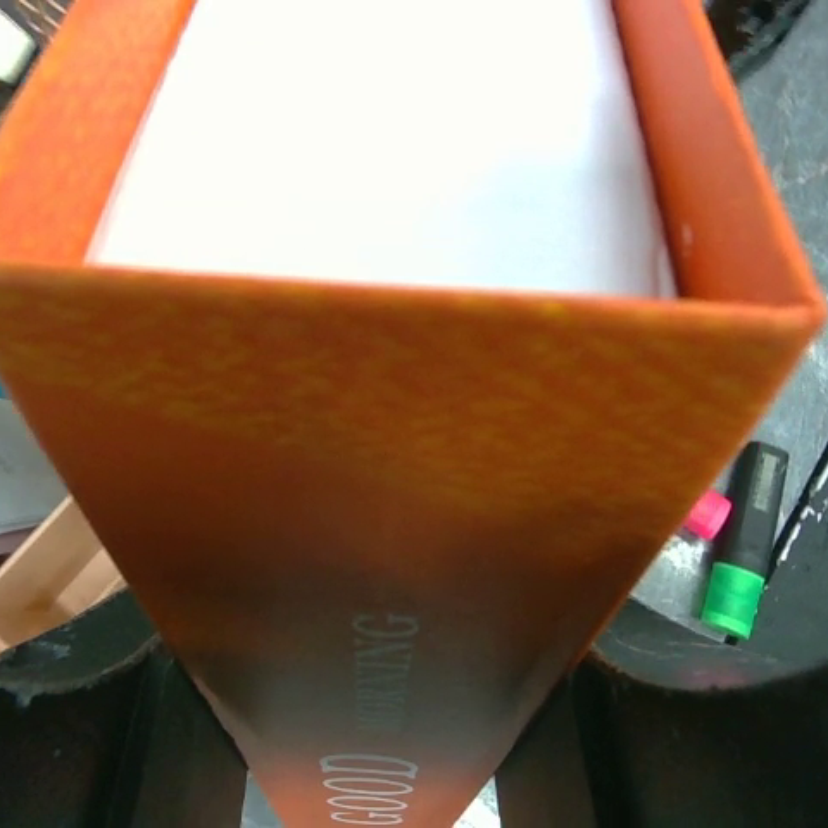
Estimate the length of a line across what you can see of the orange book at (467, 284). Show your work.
Real span ≈ 6.2 cm
Edge pixels: (89, 521), (740, 114)
Apparent span = √((740 − 89)² + (521 − 114)²) = 768 px
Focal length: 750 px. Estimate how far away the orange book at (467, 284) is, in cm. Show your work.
Distance = focal length × real span ÷ apparent span = 750 × 6.2 ÷ 768 = 6.1 cm
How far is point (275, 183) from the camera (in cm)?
6.6
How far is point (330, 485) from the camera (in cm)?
6.0
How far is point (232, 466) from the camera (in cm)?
5.8
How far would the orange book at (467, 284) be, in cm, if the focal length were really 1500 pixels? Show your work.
Distance = focal length × real span ÷ apparent span = 1500 × 6.2 ÷ 768 = 12.1 cm
